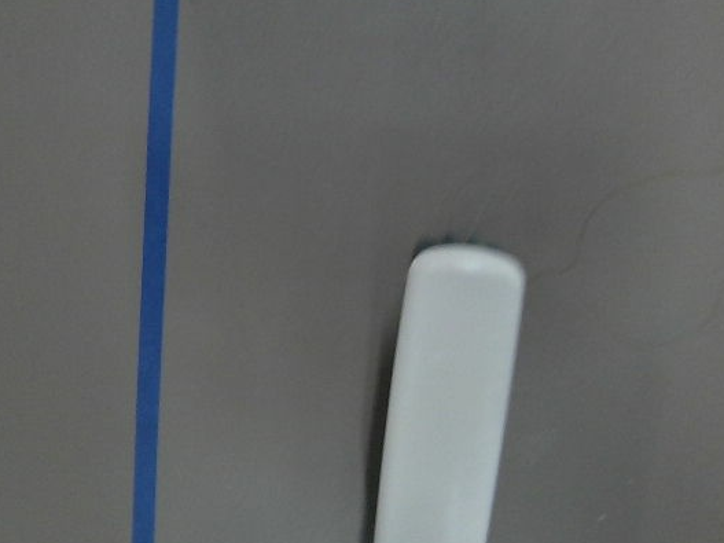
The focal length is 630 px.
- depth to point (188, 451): 27 centimetres
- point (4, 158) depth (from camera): 26 centimetres
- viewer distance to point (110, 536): 28 centimetres
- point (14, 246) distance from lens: 26 centimetres
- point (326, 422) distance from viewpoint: 27 centimetres
